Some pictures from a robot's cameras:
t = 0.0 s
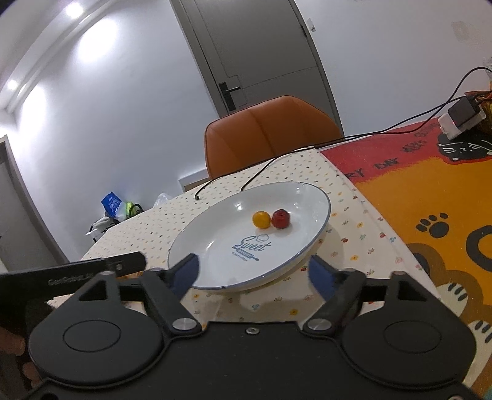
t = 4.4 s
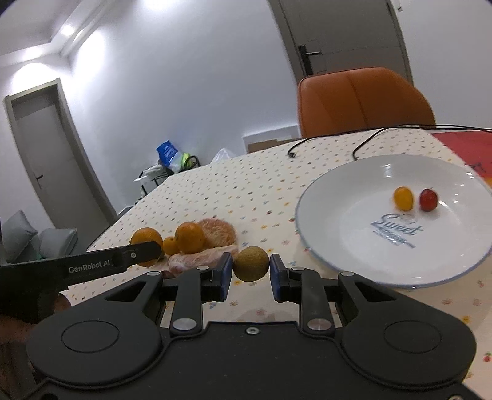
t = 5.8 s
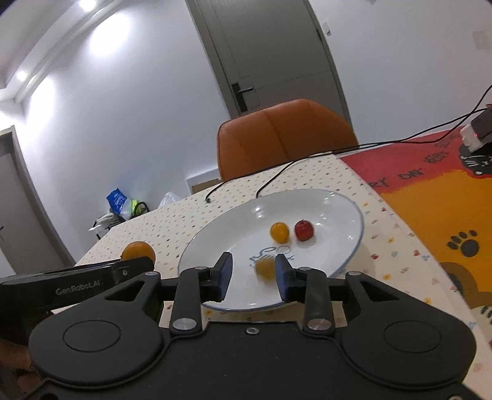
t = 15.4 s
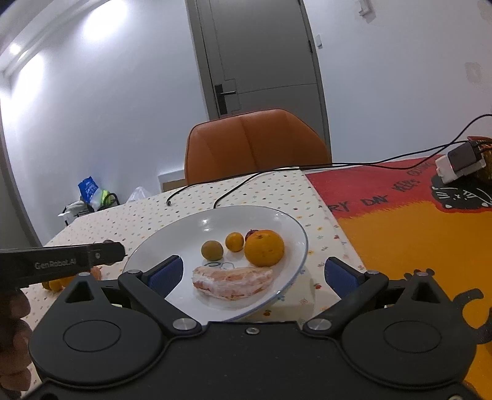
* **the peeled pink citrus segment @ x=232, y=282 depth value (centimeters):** 20.7
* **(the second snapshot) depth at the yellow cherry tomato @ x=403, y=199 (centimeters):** 20.7
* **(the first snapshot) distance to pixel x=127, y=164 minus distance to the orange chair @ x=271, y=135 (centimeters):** 104.5
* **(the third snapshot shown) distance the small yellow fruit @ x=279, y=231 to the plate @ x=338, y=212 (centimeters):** 7.5
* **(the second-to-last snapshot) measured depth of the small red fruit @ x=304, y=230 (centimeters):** 26.3
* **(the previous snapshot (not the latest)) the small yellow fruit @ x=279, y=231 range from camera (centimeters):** 27.5
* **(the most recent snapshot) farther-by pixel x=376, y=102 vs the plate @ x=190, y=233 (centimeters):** 60.6
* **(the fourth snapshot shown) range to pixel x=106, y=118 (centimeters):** 157.6
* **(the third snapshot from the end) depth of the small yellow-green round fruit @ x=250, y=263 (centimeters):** 12.8
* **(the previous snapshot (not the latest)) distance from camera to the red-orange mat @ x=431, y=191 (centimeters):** 26.4
